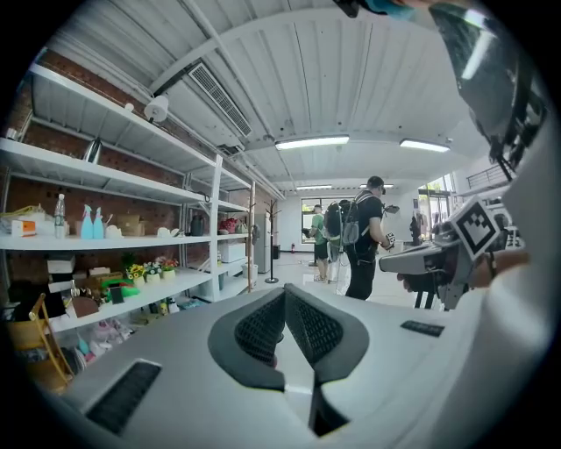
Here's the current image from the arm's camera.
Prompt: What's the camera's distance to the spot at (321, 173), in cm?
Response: 392.6

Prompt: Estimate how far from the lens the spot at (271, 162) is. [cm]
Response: 330.8

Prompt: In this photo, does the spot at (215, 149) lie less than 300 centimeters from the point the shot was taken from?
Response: Yes.

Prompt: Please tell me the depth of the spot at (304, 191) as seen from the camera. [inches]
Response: 213.5

